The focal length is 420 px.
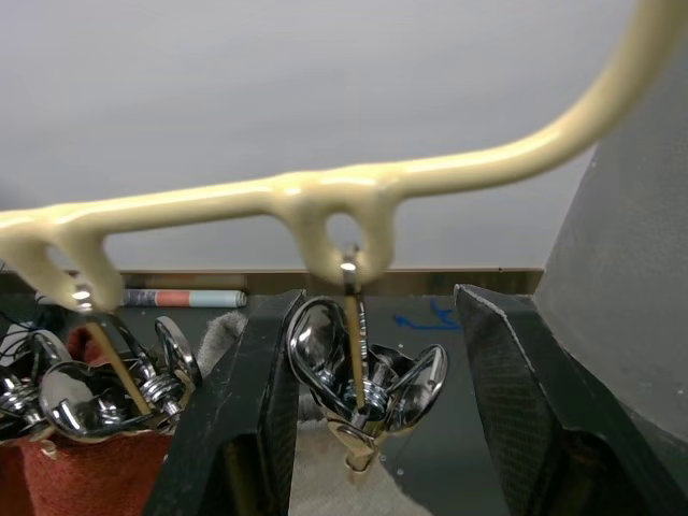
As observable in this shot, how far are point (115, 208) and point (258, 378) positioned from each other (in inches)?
1.53

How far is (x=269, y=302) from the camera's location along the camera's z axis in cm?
8.4

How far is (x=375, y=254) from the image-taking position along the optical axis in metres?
0.082

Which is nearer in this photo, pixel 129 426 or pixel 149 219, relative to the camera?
pixel 149 219

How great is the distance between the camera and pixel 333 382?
0.088 metres

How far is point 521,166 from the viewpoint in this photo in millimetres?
70

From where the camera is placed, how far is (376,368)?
0.095 meters

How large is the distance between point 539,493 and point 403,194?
5.3cm

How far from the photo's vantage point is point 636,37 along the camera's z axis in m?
0.072

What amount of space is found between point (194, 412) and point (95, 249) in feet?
0.119

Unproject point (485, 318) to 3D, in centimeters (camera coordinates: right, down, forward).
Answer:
(2.8, 1.2, 8.5)

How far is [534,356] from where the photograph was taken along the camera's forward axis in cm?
6.8

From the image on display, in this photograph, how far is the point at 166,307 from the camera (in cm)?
109.5

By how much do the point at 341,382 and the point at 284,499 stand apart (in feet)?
0.082

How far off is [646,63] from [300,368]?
0.272 ft

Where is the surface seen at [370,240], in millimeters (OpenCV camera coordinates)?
(5, -3, 79)

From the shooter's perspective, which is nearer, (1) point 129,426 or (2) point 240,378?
(2) point 240,378

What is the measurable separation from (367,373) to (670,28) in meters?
0.084

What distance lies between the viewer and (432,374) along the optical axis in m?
0.093

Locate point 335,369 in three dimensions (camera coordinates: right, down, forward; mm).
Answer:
(-2, 24, 89)
